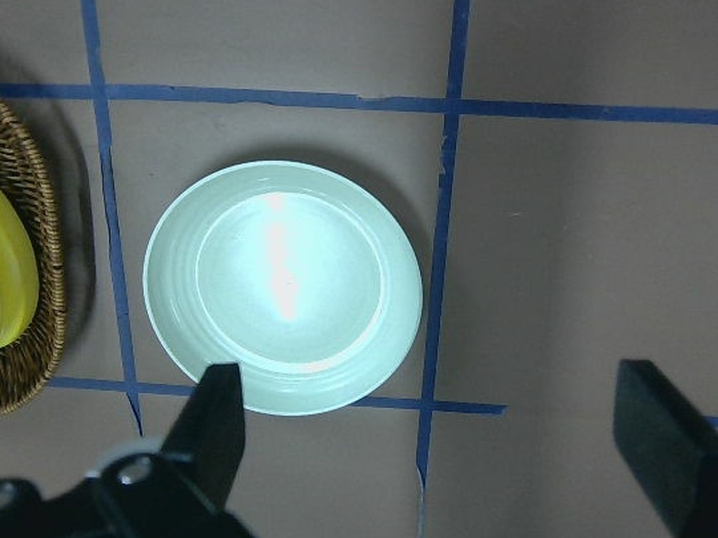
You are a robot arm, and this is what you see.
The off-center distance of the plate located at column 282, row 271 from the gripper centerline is 91 mm to the left.
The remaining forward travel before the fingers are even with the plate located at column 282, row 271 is 284 mm.
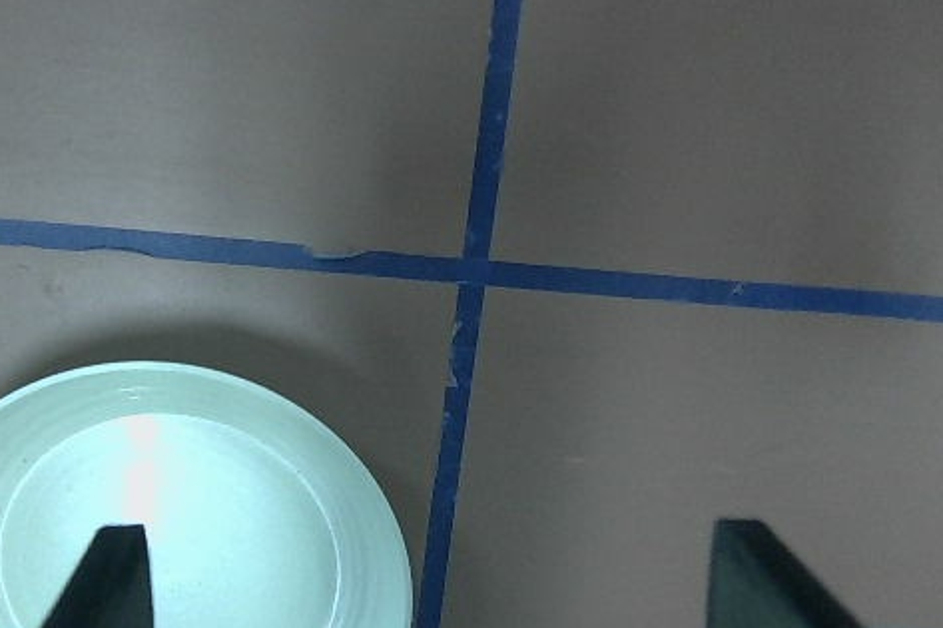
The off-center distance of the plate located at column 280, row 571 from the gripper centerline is 49 mm to the left.
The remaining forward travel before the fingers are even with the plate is 199 mm.
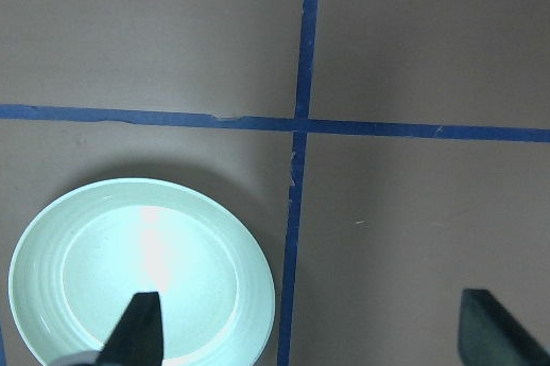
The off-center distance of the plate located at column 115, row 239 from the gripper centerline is 135 mm to the left.
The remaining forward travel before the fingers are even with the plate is 205 mm.
